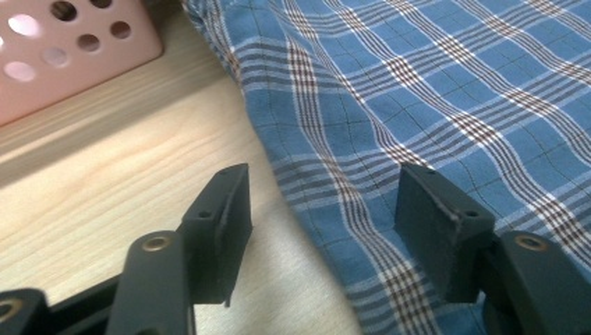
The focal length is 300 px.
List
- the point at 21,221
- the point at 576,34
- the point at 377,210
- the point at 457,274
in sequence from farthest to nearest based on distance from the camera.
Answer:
the point at 576,34 → the point at 21,221 → the point at 377,210 → the point at 457,274

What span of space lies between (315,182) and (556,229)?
93 millimetres

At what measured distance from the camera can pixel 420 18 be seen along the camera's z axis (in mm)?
176

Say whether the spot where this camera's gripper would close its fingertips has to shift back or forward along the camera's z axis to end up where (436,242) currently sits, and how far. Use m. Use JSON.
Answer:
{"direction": "back", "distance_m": 0.038}

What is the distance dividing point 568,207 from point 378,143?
0.249 ft

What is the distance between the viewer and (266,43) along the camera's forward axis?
0.114m

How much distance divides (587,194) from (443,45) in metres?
0.097

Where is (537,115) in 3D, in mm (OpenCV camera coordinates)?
(112, -24, 138)

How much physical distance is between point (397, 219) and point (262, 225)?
0.170 ft

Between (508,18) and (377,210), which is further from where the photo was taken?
(508,18)

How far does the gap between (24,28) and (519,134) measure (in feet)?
0.704

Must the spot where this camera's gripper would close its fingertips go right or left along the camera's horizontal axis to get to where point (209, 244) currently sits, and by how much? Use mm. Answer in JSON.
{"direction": "left", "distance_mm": 30}

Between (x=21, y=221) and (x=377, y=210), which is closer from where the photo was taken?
(x=377, y=210)

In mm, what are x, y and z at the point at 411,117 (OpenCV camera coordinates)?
(56, -23, 143)

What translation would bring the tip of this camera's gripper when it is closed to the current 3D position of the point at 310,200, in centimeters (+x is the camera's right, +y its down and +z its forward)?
(-0.5, 0.6, 0.1)

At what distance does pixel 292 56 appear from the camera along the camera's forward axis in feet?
0.387

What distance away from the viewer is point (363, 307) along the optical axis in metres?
0.096

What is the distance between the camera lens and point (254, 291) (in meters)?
0.107

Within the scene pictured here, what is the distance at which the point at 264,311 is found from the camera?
0.340ft

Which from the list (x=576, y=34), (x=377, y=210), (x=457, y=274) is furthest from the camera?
(x=576, y=34)

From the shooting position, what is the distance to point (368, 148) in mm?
124

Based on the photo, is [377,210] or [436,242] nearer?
[436,242]

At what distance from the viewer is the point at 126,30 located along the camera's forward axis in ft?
0.497

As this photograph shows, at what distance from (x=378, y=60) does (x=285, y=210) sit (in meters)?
0.097

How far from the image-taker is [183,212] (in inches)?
4.84

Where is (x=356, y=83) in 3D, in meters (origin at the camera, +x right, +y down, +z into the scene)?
(0.032, -0.043, 0.154)

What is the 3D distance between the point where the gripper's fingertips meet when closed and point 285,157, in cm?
1.8
